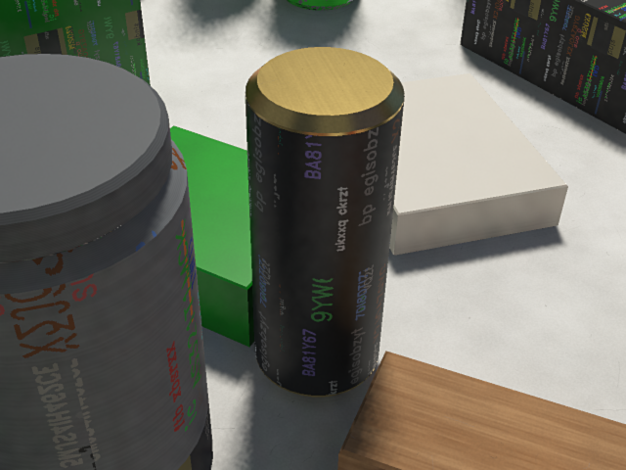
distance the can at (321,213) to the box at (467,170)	16.5 cm.
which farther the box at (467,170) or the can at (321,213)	The box.
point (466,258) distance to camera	41.5 cm.
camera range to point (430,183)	41.7 cm.
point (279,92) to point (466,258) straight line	17.7 cm.
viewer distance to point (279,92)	27.2 cm.
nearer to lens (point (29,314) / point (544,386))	Point (29,314).
